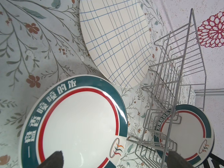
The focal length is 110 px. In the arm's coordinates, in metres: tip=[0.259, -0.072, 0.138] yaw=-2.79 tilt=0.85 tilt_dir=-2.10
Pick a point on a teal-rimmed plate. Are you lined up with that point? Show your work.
Teal-rimmed plate: at (76, 126)
Going straight down, the gripper lands at: (66, 129)
Offset right in the image ≈ 0.018 m
Offset up in the image ≈ 0.002 m
Image right, in the arm's axes = (cos(yaw), sin(yaw)) = (cos(-2.79), sin(-2.79)) = (-0.939, -0.344)
Image up, in the arm's axes = (-sin(yaw), cos(yaw)) = (0.344, -0.939)
Move = offset right × image right + offset up × image up = 0.018 × (-0.939, -0.344) + 0.002 × (0.344, -0.939) = (-0.016, -0.008) m
Target = tip + move = (0.259, -0.072) + (-0.016, -0.008) = (0.243, -0.080) m
Distance to move = √((-0.016)² + (-0.008)²) = 0.018 m
Lined up (within 0.02 m)? 0.018 < 0.02, so yes
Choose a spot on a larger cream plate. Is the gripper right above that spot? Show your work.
Larger cream plate: at (117, 39)
Going straight down, the gripper lands at: (66, 129)
Offset right in the image ≈ 0.123 m
Offset up in the image ≈ 0.188 m
Image right, in the arm's axes = (cos(yaw), sin(yaw)) = (cos(-2.79), sin(-2.79)) = (-0.939, -0.344)
Image up, in the arm's axes = (-sin(yaw), cos(yaw)) = (0.344, -0.939)
Move = offset right × image right + offset up × image up = 0.123 × (-0.939, -0.344) + 0.188 × (0.344, -0.939) = (-0.051, -0.219) m
Target = tip + move = (0.259, -0.072) + (-0.051, -0.219) = (0.208, -0.291) m
Distance to move = √((-0.051)² + (-0.219)²) = 0.225 m
Lined up (within 0.02 m)? 0.225 ≥ 0.02, so no
